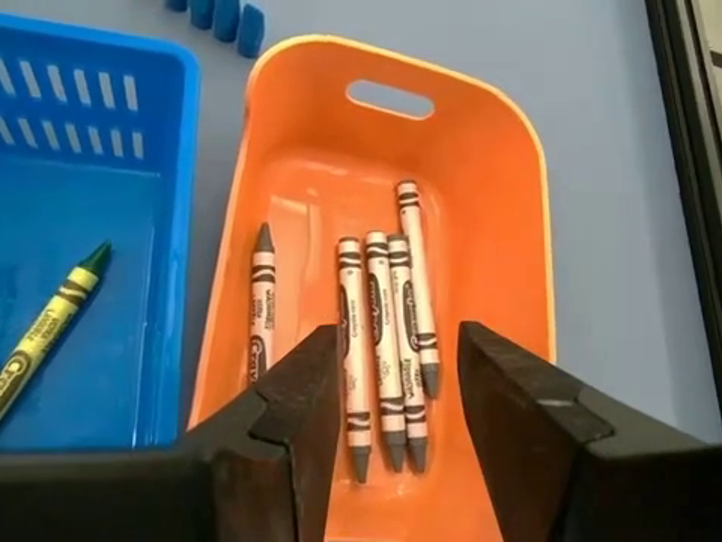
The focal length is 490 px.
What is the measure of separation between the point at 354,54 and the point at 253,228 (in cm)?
7.3

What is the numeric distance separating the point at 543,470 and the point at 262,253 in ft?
0.445

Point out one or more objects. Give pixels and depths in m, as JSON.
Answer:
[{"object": "orange tray", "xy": [503, 211], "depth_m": 0.182}]

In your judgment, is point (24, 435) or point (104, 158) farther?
point (104, 158)

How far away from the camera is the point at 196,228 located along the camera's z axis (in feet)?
0.616

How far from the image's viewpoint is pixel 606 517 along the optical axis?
0.055 metres

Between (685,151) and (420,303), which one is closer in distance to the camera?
(420,303)

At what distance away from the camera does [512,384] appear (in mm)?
77

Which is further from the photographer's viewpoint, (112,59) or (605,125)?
(605,125)

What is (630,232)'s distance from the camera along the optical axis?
0.848 feet

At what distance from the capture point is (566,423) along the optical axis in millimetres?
64

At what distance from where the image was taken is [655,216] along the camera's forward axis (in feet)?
0.880

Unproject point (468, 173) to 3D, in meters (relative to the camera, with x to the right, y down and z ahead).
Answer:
(0.043, -0.039, 0.197)

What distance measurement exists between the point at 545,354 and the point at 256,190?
0.394 ft

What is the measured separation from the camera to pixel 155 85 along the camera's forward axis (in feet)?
0.494

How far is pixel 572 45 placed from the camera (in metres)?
0.288

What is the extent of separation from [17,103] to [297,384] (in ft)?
0.475

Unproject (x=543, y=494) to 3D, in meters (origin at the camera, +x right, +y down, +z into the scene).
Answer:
(0.026, 0.032, 0.069)
